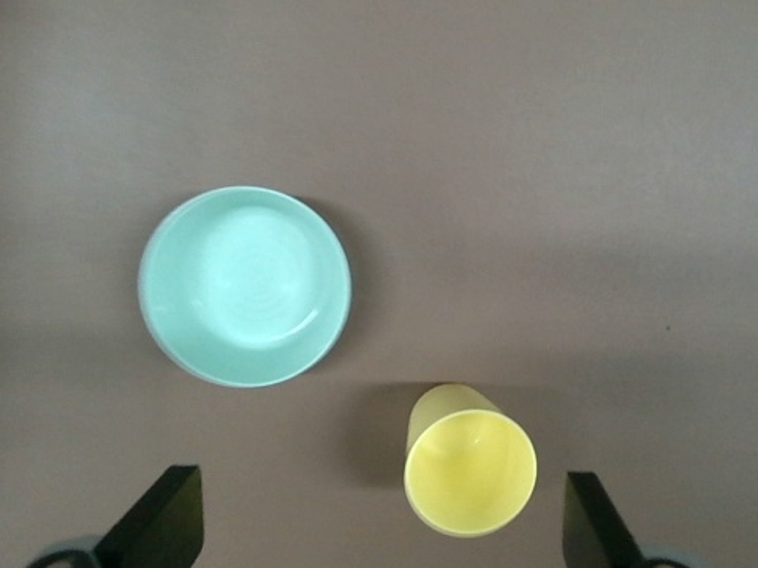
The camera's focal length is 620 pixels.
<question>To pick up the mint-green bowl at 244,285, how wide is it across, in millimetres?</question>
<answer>124 mm</answer>
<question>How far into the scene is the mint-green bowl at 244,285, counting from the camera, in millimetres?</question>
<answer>401 mm</answer>
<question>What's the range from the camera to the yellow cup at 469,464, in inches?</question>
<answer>16.4 in</answer>
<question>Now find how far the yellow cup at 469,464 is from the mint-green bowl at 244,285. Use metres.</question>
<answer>0.193 m</answer>
